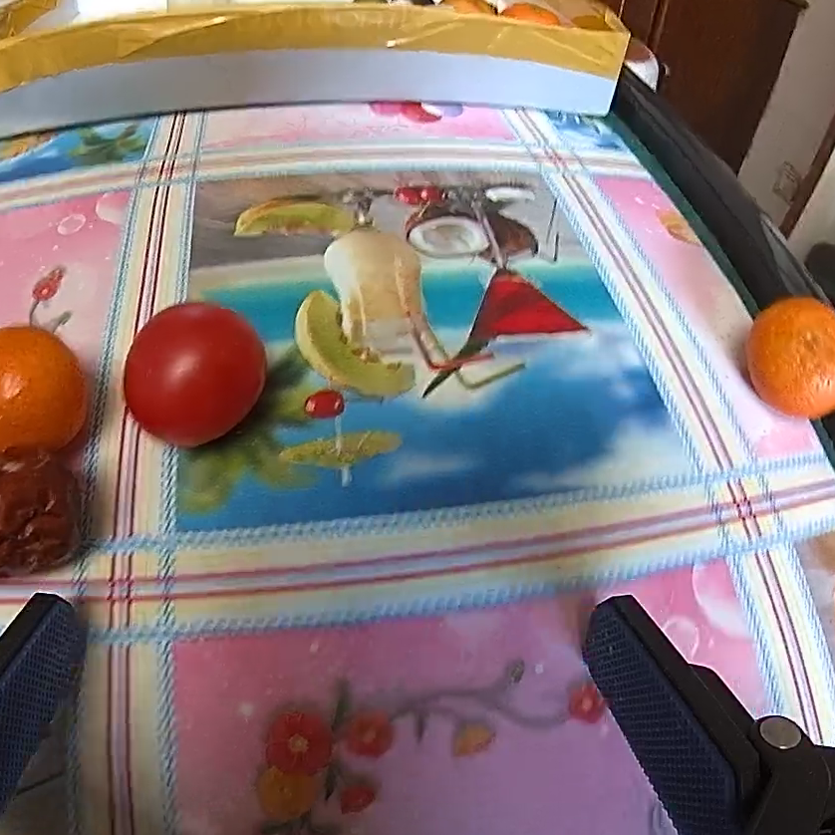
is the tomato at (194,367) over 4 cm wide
no

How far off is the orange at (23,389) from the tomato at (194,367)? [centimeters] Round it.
4

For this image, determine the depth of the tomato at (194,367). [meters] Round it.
0.12

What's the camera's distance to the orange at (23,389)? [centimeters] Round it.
11

